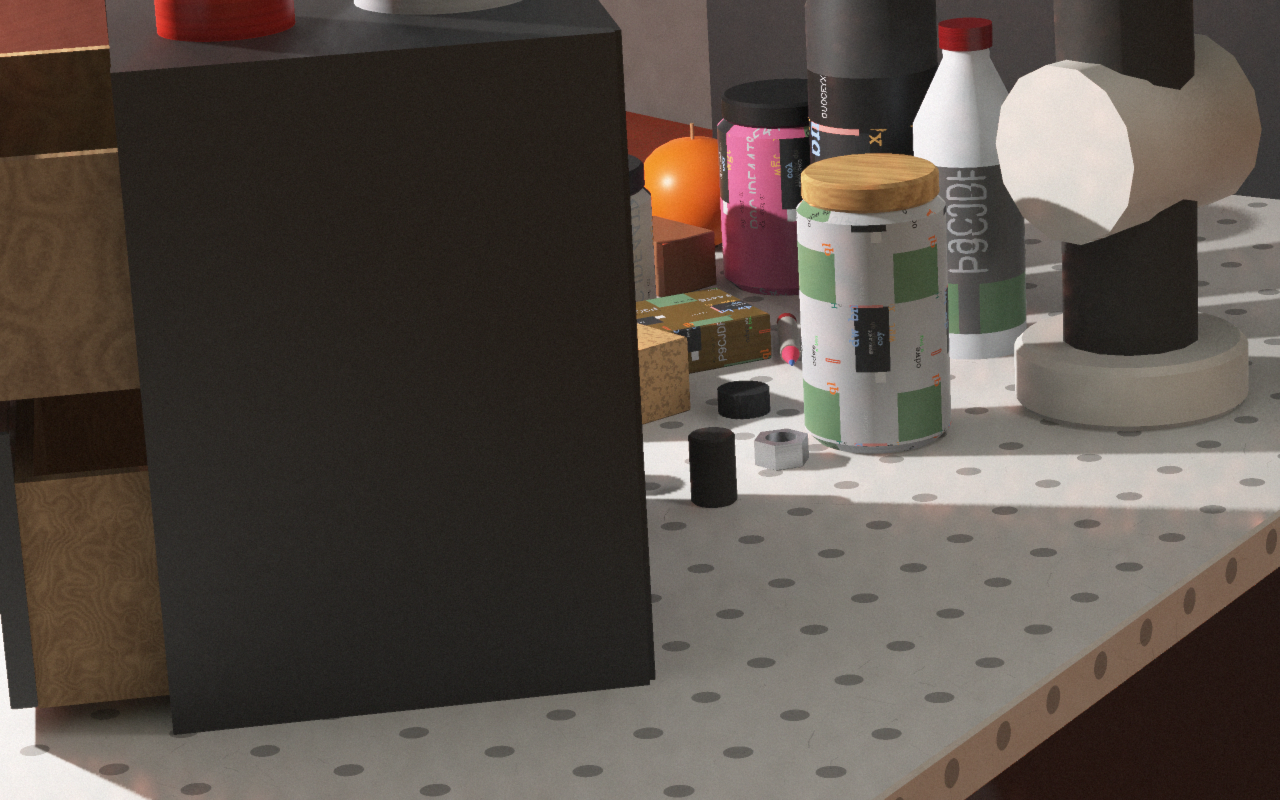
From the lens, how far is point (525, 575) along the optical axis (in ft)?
5.286

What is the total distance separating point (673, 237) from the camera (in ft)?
7.340

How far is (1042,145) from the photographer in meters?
1.933

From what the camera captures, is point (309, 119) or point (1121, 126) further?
point (1121, 126)

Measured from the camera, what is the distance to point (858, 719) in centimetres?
158.5

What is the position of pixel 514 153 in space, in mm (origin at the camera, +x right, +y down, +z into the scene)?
(-53, -104, 1556)

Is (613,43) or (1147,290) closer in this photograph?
(613,43)

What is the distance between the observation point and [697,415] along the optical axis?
200.9 cm

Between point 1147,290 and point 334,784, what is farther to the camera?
point 1147,290

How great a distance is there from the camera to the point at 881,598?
5.658 ft

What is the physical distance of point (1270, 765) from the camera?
98.76 inches

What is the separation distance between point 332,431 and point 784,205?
676 mm

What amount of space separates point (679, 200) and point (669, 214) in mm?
12

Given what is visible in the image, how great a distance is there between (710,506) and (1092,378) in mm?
227

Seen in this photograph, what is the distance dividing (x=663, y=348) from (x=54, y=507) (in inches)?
19.33

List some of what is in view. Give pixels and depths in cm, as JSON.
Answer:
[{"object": "jar", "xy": [874, 303], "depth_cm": 189.9}, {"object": "cap", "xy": [743, 399], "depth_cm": 199.5}]

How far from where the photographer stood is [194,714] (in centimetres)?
160.6

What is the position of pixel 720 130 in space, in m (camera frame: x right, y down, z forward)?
(0.049, -0.163, 2.221)
